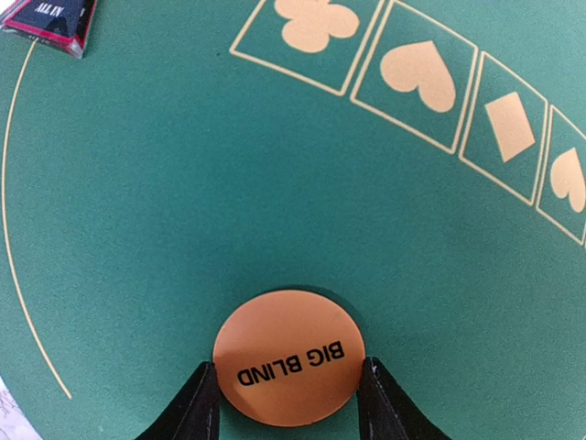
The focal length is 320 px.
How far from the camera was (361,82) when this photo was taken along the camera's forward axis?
10.1cm

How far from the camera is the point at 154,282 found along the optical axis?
9.5 cm

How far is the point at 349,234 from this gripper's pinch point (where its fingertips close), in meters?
0.051

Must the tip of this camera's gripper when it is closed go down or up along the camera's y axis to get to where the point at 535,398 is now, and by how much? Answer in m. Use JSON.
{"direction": "down", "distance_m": 0.035}

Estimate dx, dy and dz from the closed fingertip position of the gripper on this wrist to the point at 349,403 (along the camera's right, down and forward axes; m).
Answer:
(0.021, 0.014, 0.003)

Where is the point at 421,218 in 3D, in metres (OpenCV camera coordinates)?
(0.046, 0.000, 0.100)

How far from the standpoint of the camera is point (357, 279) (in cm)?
9.8

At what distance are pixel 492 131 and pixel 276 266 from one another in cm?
9.8

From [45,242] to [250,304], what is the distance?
80mm

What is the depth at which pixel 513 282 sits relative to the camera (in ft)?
0.334

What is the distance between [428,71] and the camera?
0.338ft

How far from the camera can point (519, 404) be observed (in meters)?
0.100

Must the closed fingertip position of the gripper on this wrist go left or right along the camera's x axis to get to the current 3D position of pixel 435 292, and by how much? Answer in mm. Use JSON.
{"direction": "right", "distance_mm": 51}

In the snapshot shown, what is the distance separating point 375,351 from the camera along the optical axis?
0.098m

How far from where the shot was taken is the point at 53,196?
0.094 metres

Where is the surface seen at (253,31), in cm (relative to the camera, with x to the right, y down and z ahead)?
(-1.2, -6.7, 10.0)

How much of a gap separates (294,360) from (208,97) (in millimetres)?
88

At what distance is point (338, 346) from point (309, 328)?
0.035ft

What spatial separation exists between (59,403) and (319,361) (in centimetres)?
10.8

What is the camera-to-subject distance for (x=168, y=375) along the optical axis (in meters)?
0.094

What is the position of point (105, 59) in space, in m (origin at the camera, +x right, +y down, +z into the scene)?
(-0.069, -0.061, 0.097)

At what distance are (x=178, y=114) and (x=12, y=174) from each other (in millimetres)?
76
